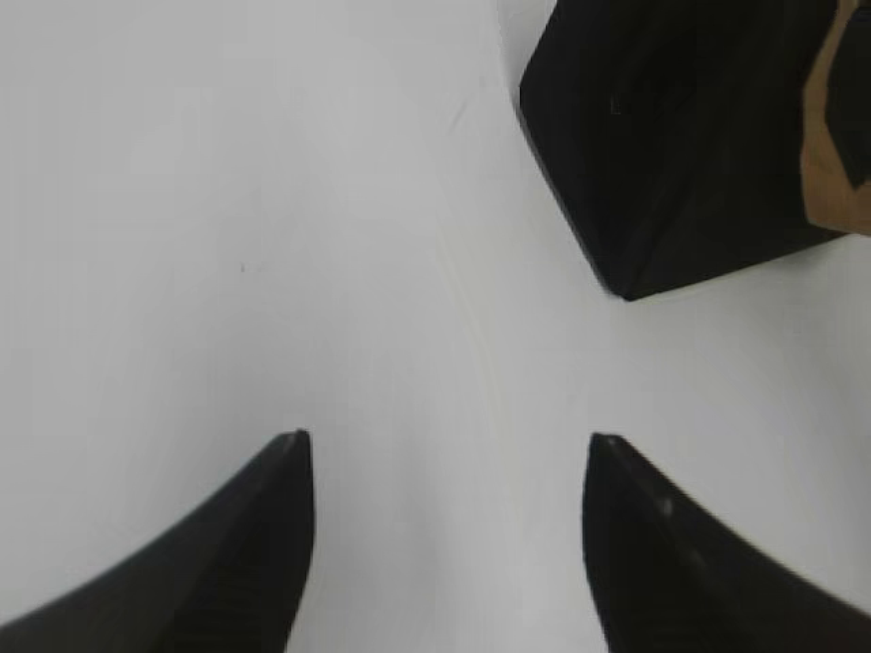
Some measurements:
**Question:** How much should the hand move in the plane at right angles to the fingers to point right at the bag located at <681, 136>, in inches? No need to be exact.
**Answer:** 4 right and 1 up

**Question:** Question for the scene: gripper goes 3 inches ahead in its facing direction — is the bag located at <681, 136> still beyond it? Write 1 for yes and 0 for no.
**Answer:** 1

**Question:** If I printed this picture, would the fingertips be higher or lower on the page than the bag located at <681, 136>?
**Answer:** lower

